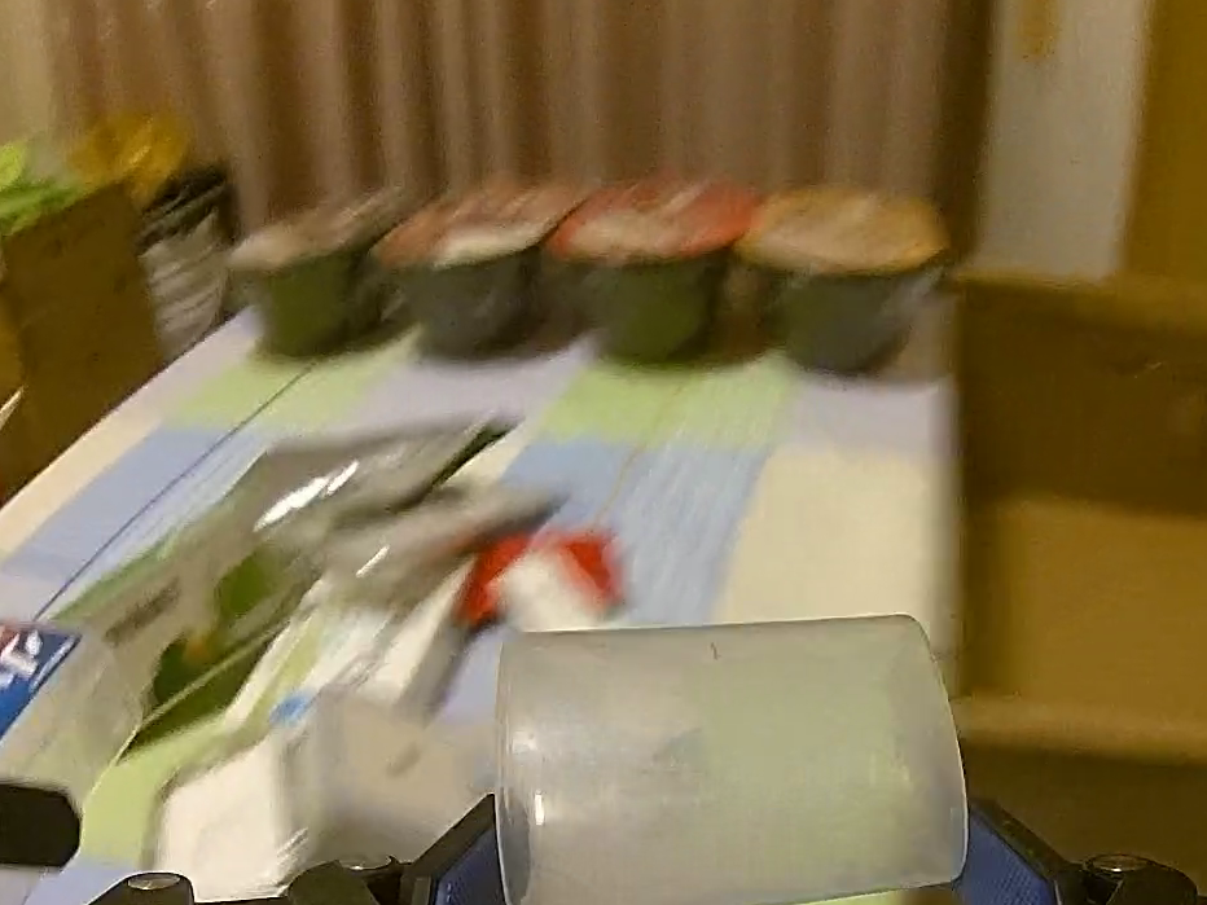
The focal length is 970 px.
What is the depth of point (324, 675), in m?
0.363
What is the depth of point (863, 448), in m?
0.570
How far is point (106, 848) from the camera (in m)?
0.306
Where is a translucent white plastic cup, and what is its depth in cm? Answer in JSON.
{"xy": [733, 769], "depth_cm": 12.8}
